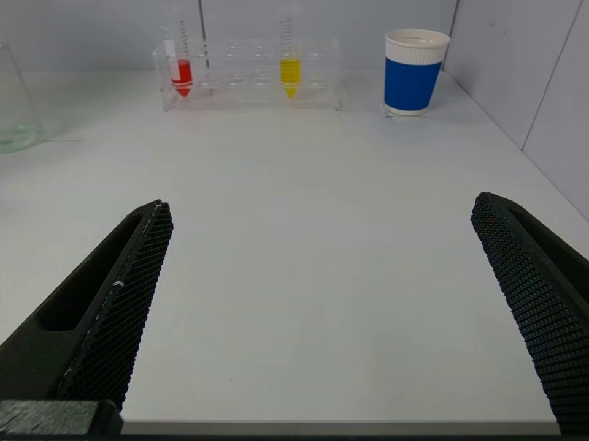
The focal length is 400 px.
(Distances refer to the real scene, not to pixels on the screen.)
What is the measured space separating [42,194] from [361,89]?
0.442 metres

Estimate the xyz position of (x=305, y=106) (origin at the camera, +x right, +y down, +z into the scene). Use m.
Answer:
(0.015, -0.155, 0.543)

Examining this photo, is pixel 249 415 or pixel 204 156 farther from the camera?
pixel 204 156

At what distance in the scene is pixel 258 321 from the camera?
260 millimetres

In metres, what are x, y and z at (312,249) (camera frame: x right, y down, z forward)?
(0.014, 0.023, 0.317)

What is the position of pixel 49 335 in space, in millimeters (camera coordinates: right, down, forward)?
(-45, 21, 72)

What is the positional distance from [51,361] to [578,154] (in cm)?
42.2

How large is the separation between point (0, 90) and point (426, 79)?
0.475 m

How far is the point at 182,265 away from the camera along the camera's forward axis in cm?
30.2

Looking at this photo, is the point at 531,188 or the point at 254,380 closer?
the point at 254,380

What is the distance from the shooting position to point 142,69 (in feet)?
2.216

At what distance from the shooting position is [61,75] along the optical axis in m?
0.661

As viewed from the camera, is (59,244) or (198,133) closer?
(59,244)

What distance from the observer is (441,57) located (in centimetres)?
48.0

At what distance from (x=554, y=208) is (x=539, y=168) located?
0.236ft

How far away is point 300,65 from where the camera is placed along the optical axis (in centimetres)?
52.3

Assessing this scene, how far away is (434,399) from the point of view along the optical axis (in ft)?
0.713

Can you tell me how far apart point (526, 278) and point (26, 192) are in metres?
0.427

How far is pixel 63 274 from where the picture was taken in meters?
0.293

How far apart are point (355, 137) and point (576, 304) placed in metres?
0.412

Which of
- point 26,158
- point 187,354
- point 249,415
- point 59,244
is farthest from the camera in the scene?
point 26,158

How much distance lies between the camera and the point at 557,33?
0.387 m

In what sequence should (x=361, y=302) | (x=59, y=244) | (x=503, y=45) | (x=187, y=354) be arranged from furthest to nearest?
(x=503, y=45) > (x=59, y=244) > (x=361, y=302) > (x=187, y=354)
